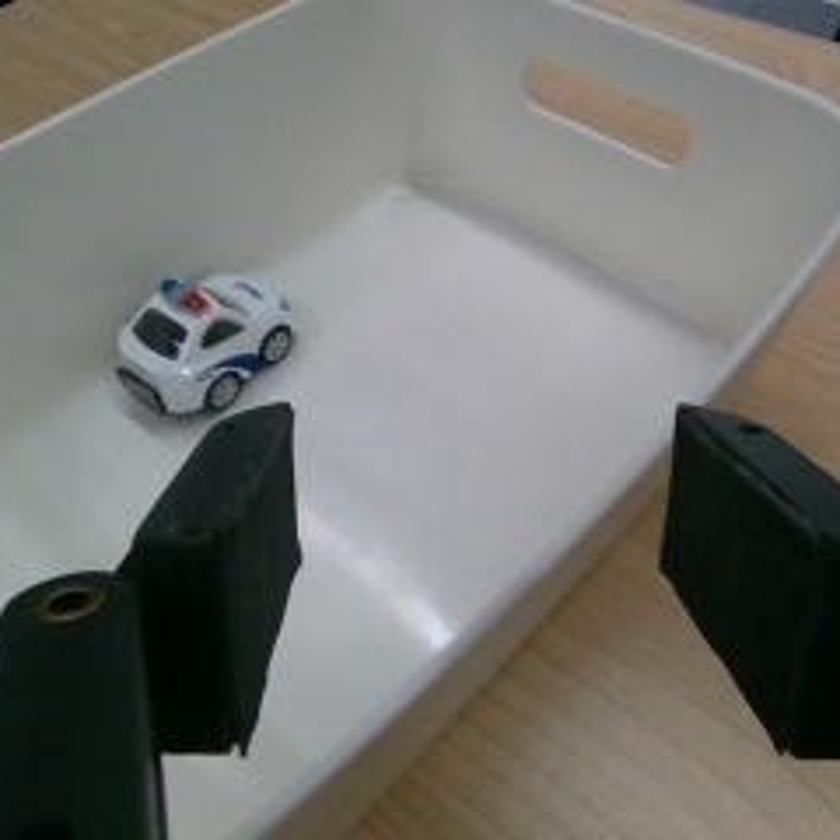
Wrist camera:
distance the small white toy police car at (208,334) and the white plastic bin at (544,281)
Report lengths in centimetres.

13.5 cm

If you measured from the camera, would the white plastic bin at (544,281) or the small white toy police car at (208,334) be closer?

The small white toy police car

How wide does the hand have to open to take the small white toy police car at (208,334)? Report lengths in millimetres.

42 mm

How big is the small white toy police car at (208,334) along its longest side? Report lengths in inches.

2.4 in

